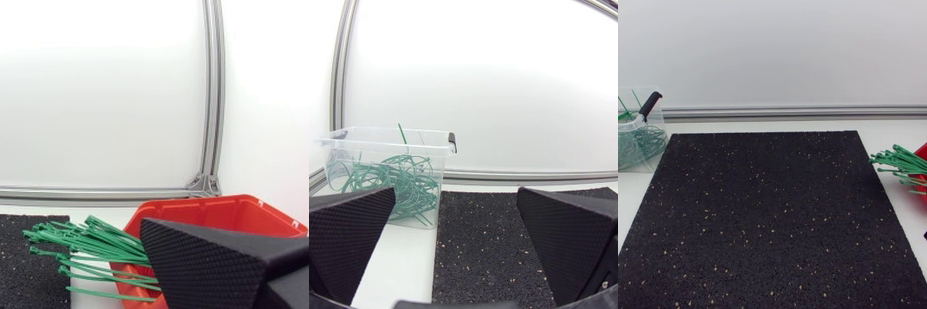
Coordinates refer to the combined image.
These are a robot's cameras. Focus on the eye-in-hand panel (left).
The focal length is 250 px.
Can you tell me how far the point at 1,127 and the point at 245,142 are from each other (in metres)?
0.585

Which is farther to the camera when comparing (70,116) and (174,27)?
(174,27)

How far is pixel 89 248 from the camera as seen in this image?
0.261 metres

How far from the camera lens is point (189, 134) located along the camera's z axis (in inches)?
27.11

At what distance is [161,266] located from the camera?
89mm

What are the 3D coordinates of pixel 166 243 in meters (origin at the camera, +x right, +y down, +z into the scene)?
(0.006, 0.031, 0.087)

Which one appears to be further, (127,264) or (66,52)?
(66,52)

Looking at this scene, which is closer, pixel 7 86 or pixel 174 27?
pixel 7 86

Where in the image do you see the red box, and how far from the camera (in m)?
(222, 211), 0.374 m

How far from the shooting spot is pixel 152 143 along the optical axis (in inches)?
25.94

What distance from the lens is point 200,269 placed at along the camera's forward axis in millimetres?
68

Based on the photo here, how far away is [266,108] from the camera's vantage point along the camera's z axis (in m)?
0.503

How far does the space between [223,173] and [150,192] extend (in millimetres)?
203

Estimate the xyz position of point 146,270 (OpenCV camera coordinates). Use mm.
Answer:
(-2, 146, 302)

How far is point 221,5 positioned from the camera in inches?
23.42

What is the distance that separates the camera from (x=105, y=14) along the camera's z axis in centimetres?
55.6

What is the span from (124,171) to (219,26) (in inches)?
18.34

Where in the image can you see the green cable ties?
(87, 248)

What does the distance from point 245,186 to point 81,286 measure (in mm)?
424
